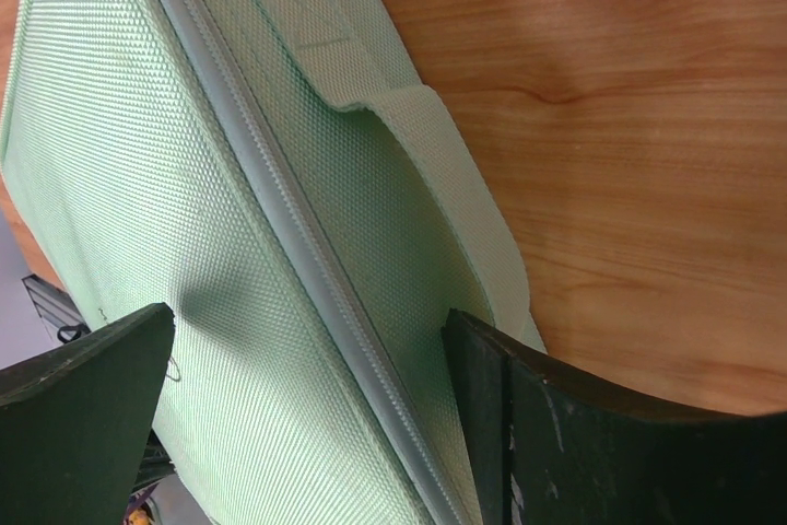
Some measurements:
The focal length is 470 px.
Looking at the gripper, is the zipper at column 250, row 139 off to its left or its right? Left.
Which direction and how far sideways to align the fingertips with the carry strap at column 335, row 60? Right 0.8cm.
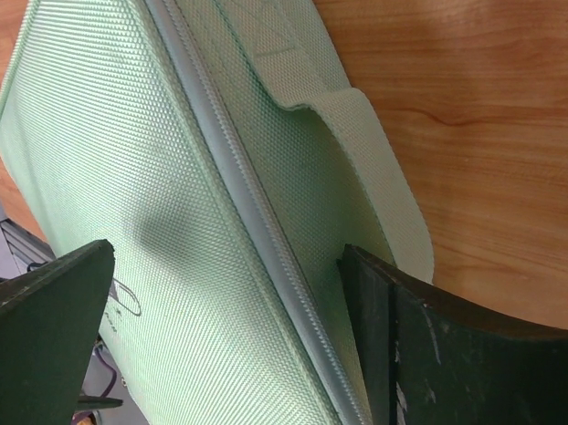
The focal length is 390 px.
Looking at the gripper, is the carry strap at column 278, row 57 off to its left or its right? Right.
